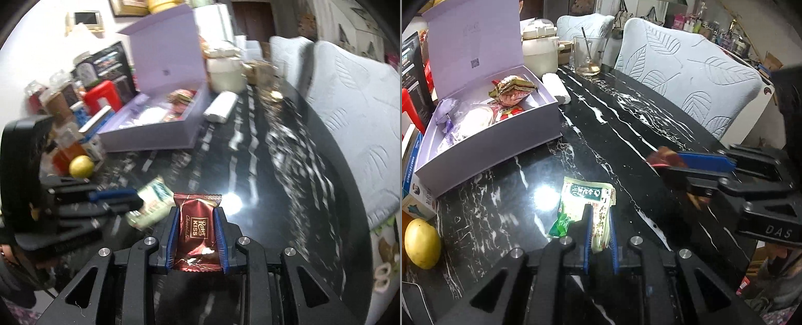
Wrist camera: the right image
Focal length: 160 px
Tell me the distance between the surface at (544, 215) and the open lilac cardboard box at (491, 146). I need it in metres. Around 0.10 metres.
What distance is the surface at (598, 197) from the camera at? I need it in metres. Around 0.15 metres.
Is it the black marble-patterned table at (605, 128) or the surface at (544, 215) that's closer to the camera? The surface at (544, 215).
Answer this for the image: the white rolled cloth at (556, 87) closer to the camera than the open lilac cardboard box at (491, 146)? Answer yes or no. No.
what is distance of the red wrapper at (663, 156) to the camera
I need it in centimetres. Around 13 centimetres.
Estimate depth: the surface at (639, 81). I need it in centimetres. Around 44 centimetres.
